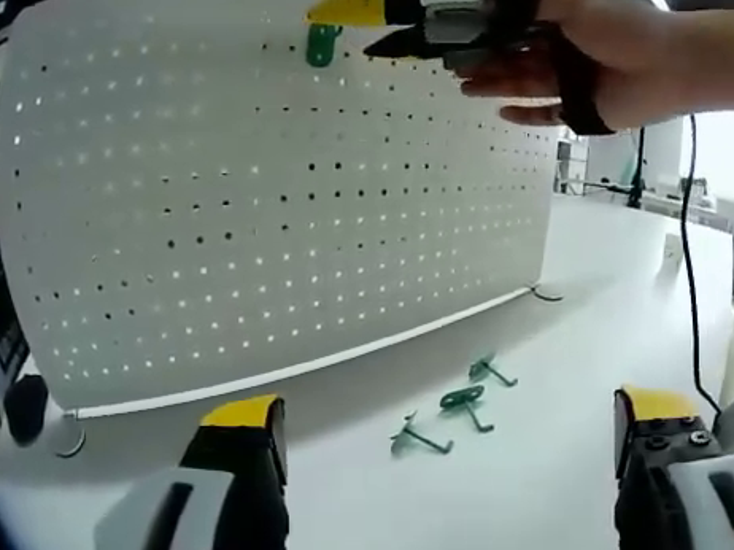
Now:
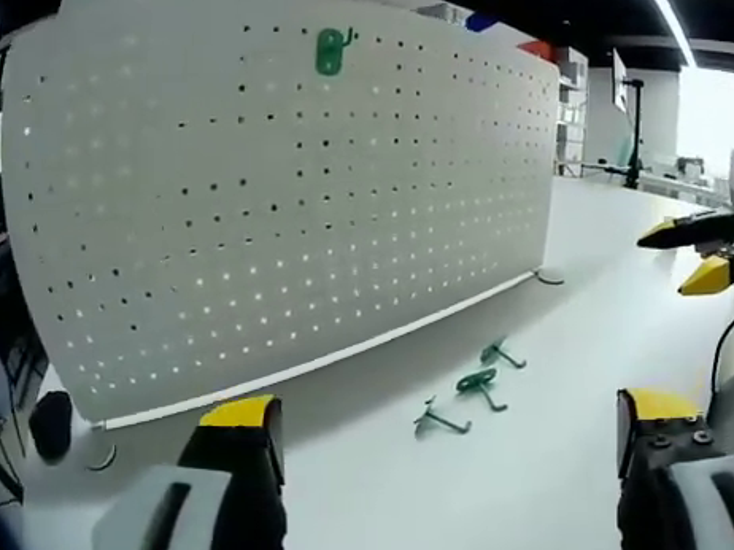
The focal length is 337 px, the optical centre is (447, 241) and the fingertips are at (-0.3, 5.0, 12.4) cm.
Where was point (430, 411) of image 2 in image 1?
[410, 428]
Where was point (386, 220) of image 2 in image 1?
[375, 223]
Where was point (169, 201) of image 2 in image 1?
[154, 188]
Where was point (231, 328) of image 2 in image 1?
[206, 325]
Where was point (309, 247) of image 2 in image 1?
[293, 245]
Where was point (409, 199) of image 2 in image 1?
[400, 203]
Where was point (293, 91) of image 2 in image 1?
[283, 82]
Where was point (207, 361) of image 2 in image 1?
[181, 358]
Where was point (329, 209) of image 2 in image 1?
[317, 207]
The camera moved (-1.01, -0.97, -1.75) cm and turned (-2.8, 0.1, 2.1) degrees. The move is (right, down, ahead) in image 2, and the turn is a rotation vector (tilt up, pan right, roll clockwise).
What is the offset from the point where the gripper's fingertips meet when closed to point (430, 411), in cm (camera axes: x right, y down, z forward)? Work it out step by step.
In image 1: (410, 428)
Lens distortion: too large to triangulate
Estimated depth ≈ 28.5 cm
Right of the camera ≈ -1.5 cm
Down from the camera ≈ 15.8 cm
Offset = (right, down, depth) - fingertips = (-1.5, 15.8, 28.5) - (-0.3, 5.0, 12.4) = (-1.2, 10.8, 16.1) cm
If I closed now, would that point be between the fingertips? no
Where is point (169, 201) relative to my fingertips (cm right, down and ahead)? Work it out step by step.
In image 1: (154, 188)
Lens distortion: too large to triangulate
Estimated depth ≈ 19.5 cm
Right of the camera ≈ -21.7 cm
Down from the camera ≈ -3.2 cm
Offset = (right, down, depth) - fingertips = (-21.7, -3.2, 19.5) - (-0.3, 5.0, 12.4) = (-21.4, -8.2, 7.1) cm
If I closed now, would that point be between the fingertips? no
